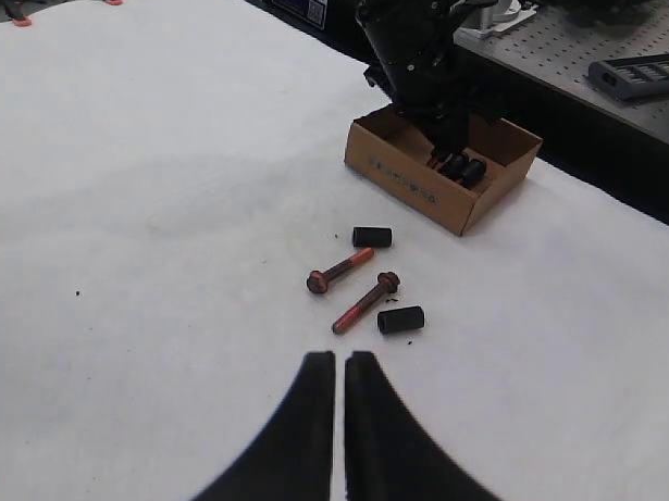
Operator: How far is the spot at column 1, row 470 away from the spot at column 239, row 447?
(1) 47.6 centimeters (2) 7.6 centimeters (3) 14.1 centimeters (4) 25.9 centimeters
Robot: (3)
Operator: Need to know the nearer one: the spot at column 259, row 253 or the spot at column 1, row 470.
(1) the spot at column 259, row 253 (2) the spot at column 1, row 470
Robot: (2)
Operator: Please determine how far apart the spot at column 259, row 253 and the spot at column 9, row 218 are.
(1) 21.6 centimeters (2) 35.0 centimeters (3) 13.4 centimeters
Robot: (1)
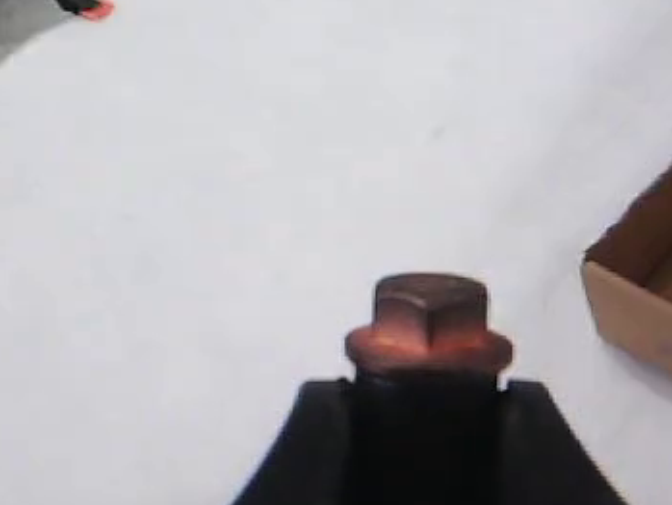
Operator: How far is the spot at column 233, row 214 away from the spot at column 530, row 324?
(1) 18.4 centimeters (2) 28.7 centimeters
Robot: (1)
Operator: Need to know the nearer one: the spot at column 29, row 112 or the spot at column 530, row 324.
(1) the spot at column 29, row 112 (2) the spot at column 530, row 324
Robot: (2)
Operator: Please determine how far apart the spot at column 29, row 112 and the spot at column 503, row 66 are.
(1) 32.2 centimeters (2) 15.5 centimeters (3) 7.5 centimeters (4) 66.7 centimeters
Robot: (1)
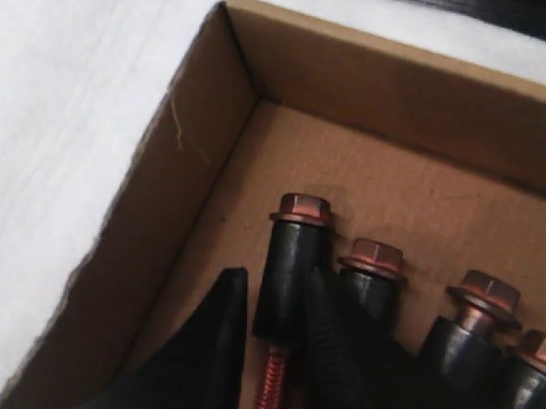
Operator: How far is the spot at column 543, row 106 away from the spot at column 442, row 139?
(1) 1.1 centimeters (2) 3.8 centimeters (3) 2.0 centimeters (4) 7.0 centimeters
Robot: (2)
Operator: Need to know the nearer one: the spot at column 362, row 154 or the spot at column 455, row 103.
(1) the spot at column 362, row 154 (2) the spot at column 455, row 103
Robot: (2)
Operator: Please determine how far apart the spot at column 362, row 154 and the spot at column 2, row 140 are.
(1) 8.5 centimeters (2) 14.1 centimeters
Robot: (2)
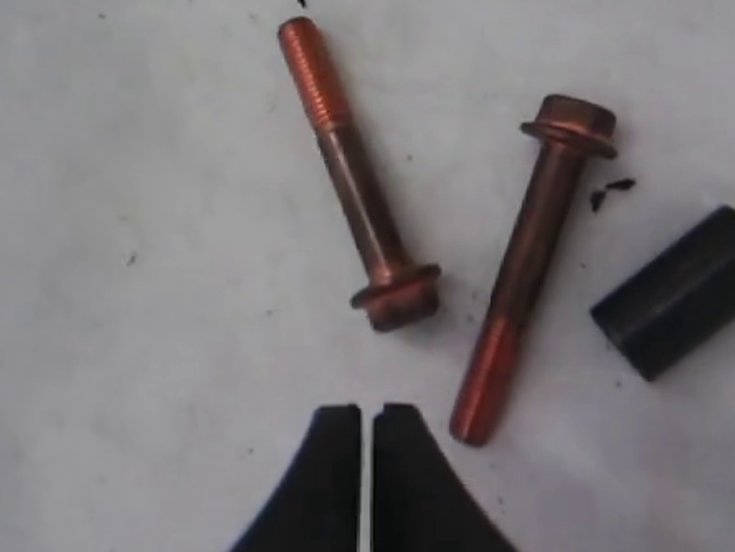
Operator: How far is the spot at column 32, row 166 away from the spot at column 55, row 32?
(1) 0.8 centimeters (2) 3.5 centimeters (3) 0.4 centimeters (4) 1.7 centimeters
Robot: (2)
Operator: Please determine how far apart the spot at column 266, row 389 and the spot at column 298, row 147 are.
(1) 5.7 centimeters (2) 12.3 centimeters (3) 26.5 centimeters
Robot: (1)
